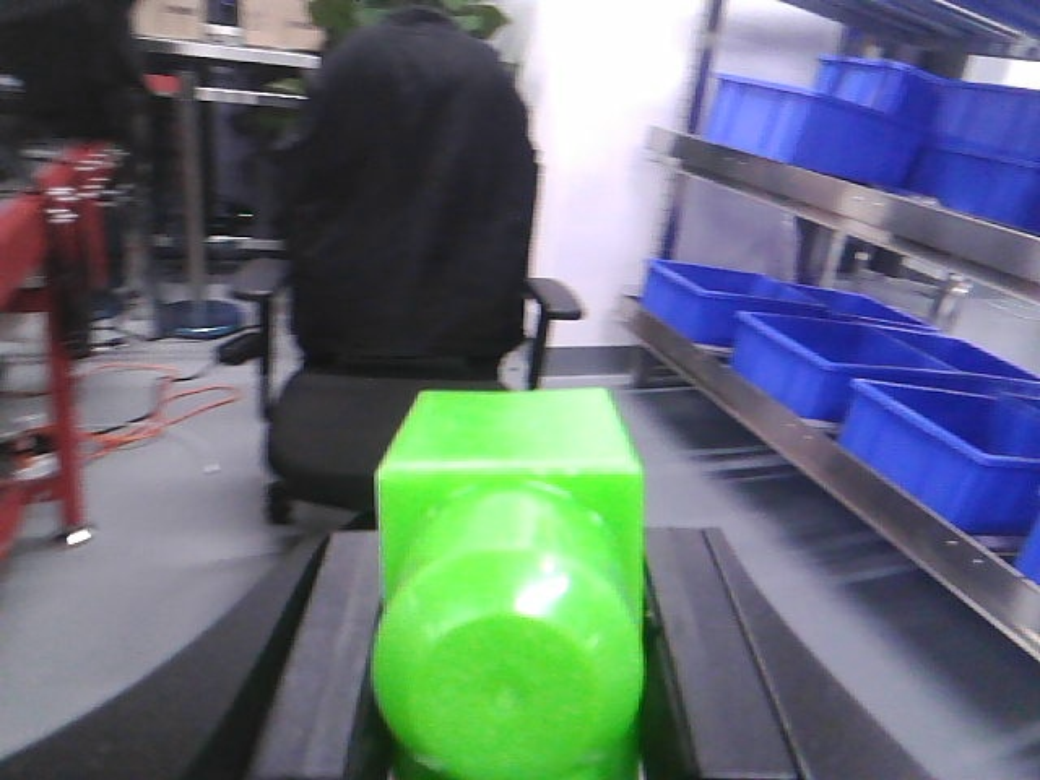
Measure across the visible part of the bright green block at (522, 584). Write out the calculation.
Actual size: about 3.0 cm
Endpoints: (381, 584), (645, 584)
Size in pixels = 645 - 381 = 264 px
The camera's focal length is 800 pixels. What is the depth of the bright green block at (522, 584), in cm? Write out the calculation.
Distance = focal length * actual size / size in pixels = 800 * 3.0 / 264 = 9.1 cm
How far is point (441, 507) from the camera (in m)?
0.090
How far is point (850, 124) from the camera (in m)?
1.850
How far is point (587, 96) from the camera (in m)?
2.360
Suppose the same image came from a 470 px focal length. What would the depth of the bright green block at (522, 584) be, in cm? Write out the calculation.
Distance = focal length * actual size / size in pixels = 470 * 3.0 / 264 = 5.3 cm
